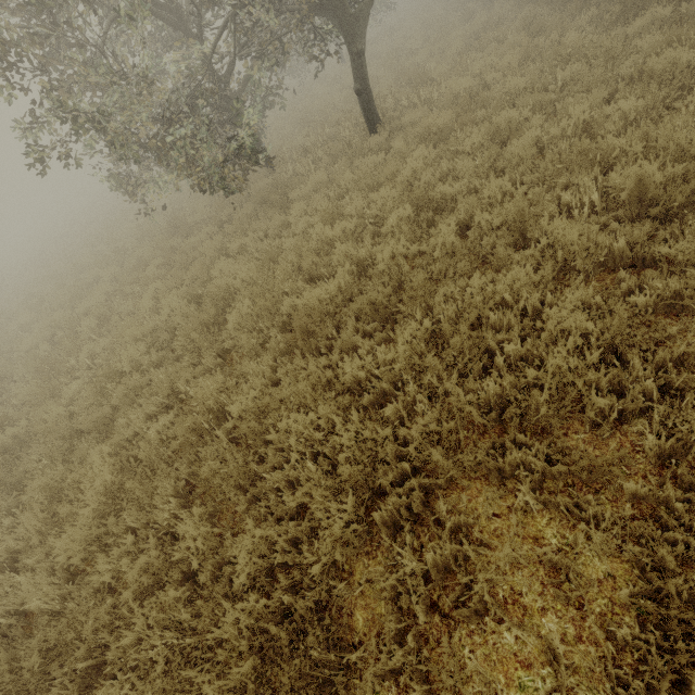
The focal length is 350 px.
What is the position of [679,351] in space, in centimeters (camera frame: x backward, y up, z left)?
(-273, -3, -261)

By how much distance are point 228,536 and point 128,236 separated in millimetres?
17197

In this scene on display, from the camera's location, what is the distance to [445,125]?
7.71 m

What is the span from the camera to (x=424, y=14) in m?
20.8

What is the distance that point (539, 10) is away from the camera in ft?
33.2

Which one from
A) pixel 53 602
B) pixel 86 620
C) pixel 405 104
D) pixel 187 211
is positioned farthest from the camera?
pixel 187 211

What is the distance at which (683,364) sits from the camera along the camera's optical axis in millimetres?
2887

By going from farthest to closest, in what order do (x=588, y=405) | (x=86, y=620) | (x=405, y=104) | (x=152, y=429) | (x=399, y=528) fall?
(x=405, y=104) > (x=152, y=429) > (x=86, y=620) > (x=399, y=528) > (x=588, y=405)

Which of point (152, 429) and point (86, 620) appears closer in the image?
point (86, 620)

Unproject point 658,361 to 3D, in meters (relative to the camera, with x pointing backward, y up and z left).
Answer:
(-2.78, -0.11, -2.49)

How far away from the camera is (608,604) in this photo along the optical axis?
2209mm

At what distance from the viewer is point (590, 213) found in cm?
430

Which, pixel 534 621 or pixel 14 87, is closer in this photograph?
pixel 534 621

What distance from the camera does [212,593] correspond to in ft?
10.5

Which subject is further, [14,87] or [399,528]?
[14,87]

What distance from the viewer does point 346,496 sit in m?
3.05

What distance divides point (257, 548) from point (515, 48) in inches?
465

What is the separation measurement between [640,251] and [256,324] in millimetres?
4940

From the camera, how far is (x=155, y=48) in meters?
10.6

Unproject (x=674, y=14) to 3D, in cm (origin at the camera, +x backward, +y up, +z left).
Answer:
(-640, 613, -603)

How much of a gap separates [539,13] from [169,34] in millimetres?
10760

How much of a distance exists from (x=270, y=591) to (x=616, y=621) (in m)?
2.48

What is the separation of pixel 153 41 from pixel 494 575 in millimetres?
15425
